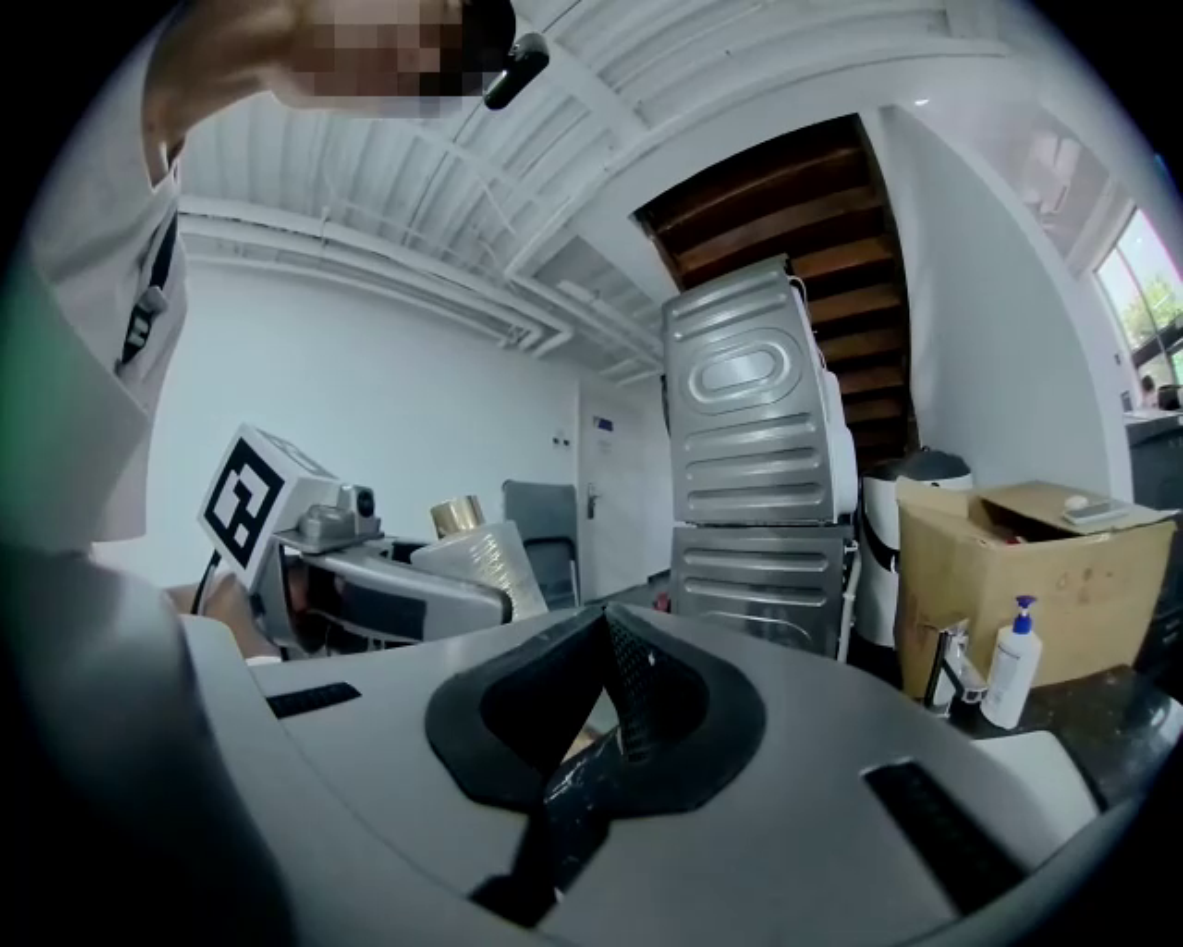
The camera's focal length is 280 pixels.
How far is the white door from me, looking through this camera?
288.3cm
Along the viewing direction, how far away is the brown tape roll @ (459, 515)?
15.2cm
